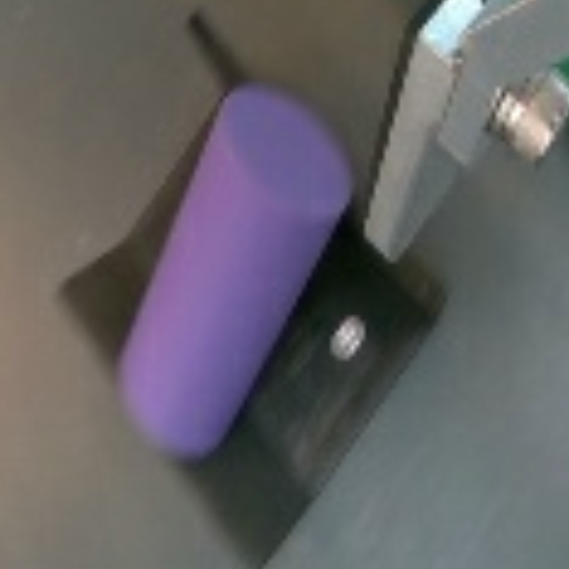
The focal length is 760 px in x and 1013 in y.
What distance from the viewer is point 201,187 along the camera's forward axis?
25.7 cm

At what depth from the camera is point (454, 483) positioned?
0.325 meters

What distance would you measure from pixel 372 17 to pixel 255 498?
166 mm

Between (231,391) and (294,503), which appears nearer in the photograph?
(231,391)

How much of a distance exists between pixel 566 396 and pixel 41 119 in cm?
25.3

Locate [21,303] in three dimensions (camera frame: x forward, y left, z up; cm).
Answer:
(35.9, 12.8, -0.8)

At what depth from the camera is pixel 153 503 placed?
0.342 meters

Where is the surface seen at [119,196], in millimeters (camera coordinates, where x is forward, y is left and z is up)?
(356, 79, 31)

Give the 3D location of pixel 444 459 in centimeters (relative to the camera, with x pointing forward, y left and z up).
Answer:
(32.6, -6.3, -5.2)

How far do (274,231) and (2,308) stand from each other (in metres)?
0.178

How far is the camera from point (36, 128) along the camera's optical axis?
0.366 m

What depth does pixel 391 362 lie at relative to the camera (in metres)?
0.324

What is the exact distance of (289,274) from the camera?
258mm

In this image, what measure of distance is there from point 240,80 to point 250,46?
0.066 meters

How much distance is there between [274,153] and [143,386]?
88mm

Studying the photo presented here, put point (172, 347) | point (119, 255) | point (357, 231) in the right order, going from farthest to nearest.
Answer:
point (119, 255), point (357, 231), point (172, 347)

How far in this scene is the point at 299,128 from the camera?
0.269 meters

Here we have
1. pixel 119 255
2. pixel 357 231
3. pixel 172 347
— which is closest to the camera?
pixel 172 347

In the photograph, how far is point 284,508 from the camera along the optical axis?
0.316m

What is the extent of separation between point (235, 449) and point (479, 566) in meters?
0.100

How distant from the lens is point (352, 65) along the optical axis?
0.345 metres

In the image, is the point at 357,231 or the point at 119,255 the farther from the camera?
the point at 119,255
